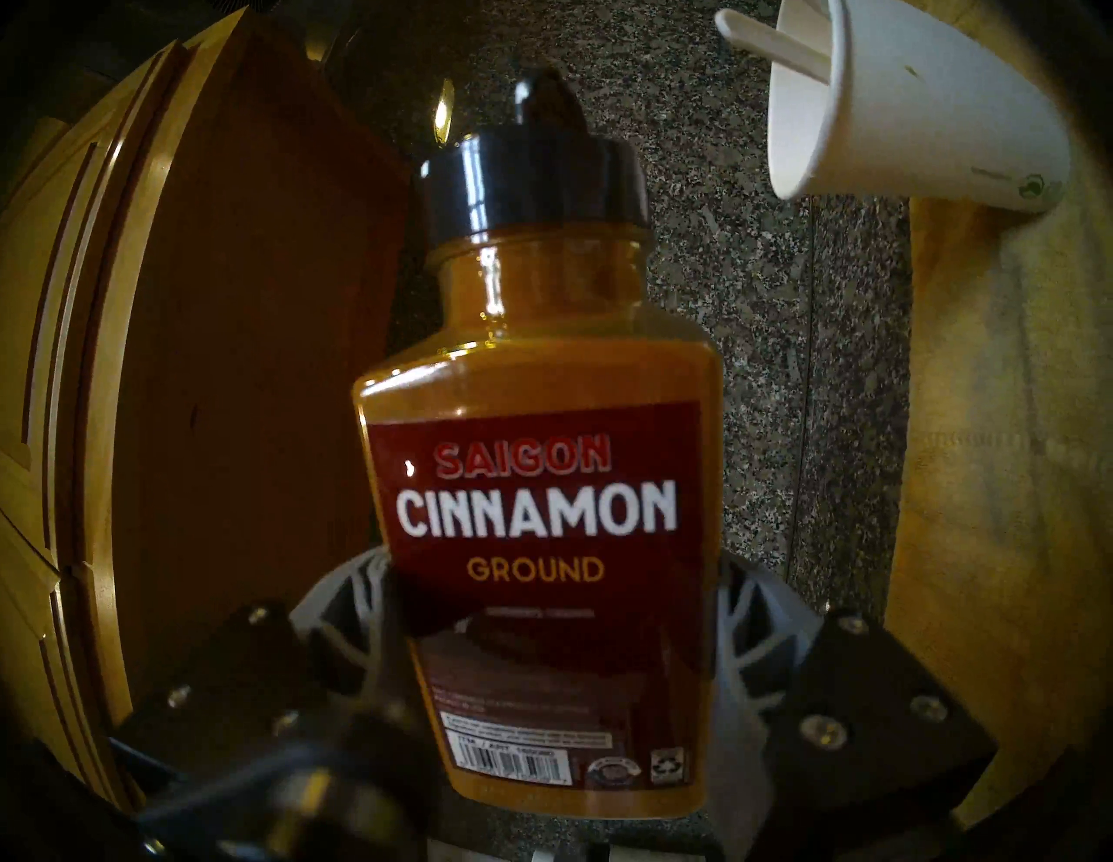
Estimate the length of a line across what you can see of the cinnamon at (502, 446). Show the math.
Actual span ≈ 7.4 cm
Edge pixels: (365, 450), (721, 441)
Span in the image = sqrt((721 - 365)^2 + (450 - 441)^2) = 356 px
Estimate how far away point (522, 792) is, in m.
0.099
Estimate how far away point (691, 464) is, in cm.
7.9
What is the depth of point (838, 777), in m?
0.044
